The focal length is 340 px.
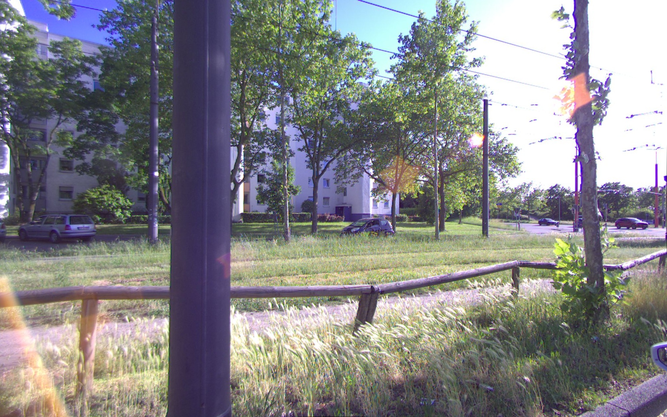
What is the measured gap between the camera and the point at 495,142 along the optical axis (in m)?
30.8

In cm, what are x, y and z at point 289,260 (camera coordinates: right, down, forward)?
(-137, 140, 1014)

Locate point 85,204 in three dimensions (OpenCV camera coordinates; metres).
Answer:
(-26.13, -0.68, 35.74)

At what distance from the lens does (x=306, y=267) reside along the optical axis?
8.44 m

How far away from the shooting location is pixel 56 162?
34.4 meters

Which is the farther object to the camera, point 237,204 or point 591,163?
point 237,204

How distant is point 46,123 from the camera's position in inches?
1337

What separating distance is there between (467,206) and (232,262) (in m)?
64.0

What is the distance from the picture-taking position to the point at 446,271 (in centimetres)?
803

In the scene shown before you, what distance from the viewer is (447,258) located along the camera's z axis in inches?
412

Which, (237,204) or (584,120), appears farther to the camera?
(237,204)

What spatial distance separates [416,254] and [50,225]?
18506 millimetres

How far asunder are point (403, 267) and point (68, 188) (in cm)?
4383

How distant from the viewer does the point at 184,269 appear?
297 inches

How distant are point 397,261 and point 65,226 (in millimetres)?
17081

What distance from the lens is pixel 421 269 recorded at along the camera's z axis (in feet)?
27.6

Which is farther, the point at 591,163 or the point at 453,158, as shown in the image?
the point at 453,158

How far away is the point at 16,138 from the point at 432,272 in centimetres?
3356

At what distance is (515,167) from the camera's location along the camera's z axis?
106 ft

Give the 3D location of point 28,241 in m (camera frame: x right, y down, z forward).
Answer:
(-15.30, 1.44, 17.03)

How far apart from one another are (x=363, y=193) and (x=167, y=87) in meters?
50.6

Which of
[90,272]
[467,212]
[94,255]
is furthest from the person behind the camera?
[467,212]

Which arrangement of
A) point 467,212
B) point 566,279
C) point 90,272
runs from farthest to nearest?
point 467,212
point 90,272
point 566,279
